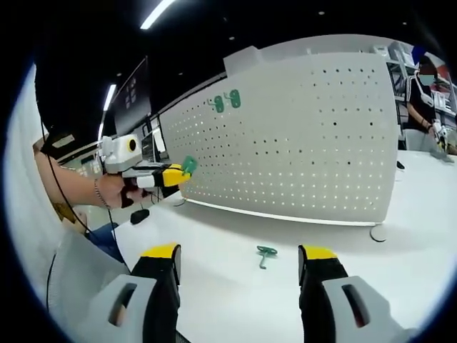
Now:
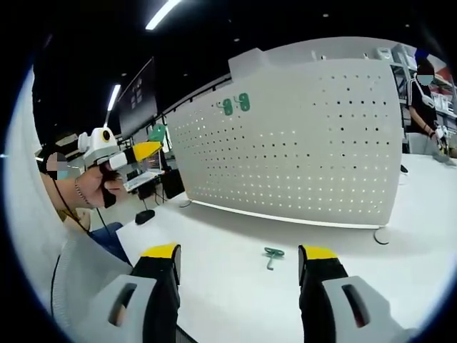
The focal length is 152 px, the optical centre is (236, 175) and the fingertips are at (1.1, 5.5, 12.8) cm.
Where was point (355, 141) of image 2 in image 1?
[348, 136]
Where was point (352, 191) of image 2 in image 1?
[346, 187]
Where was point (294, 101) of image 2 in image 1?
[286, 97]
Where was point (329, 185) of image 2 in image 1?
[323, 181]
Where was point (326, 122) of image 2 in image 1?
[319, 117]
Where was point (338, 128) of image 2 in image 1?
[330, 122]
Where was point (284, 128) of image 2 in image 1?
[276, 124]
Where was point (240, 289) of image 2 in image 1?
[234, 289]
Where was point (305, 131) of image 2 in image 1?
[298, 127]
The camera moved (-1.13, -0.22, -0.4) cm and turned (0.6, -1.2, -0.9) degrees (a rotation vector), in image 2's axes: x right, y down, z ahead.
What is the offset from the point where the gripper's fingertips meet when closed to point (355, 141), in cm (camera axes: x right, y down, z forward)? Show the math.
In image 1: (348, 136)
Lens distortion: too large to triangulate
Depth ≈ 22.0 cm
Right of the camera ≈ 22.8 cm
Down from the camera ≈ -6.5 cm
From the fingertips = (right, down, depth) - fingertips = (22.8, -6.5, 22.0) - (1.1, 5.5, 12.8) = (21.7, -12.0, 9.2) cm
Between the fingers? no
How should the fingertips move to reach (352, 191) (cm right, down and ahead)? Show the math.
In image 1: (346, 187)
Lens distortion: too large to triangulate
Depth ≈ 25.4 cm
Right of the camera ≈ 24.7 cm
Down from the camera ≈ 3.3 cm
From the fingertips = (right, down, depth) - fingertips = (24.7, 3.3, 25.4) - (1.1, 5.5, 12.8) = (23.6, -2.2, 12.6) cm
Between the fingers? no
